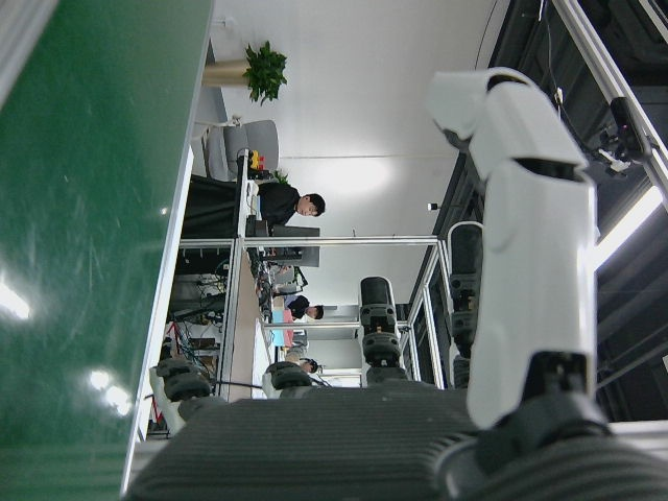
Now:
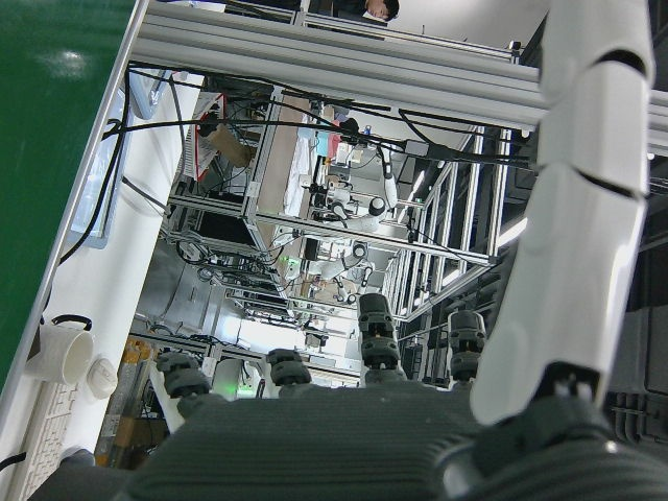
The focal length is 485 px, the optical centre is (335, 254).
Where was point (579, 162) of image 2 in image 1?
moved
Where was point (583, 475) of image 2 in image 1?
on the gripper
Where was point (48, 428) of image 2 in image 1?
out of view
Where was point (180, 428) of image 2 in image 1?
on the gripper
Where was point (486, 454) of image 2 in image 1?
on the gripper
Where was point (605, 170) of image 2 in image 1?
moved
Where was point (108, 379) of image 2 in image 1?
out of view
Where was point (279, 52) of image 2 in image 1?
hidden
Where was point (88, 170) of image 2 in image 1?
out of view
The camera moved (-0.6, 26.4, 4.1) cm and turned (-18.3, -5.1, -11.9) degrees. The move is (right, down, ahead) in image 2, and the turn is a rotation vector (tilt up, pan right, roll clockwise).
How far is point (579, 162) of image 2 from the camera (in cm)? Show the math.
Same point in image 1: it moved, so can't triangulate
Depth ≈ 8.5 cm
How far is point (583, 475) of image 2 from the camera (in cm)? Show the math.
Same point in image 1: it moves with the camera, so can't triangulate
Depth ≈ 7.2 cm
